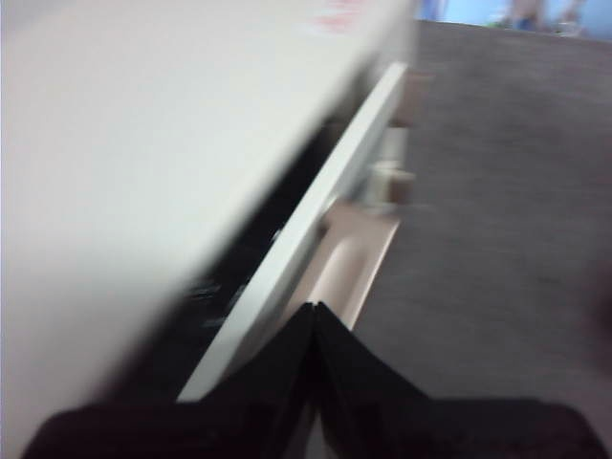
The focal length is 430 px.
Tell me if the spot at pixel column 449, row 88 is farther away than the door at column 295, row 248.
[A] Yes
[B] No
[A]
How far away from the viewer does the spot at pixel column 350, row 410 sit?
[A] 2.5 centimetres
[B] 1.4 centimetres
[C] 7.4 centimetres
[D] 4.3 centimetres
[C]
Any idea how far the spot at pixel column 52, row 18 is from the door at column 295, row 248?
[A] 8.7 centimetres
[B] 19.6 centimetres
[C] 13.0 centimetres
[B]
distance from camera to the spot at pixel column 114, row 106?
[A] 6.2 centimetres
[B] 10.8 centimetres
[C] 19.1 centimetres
[C]
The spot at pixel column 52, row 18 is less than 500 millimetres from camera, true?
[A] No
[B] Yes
[B]
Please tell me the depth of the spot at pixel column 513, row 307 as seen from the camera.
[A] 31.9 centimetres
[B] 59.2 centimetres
[A]
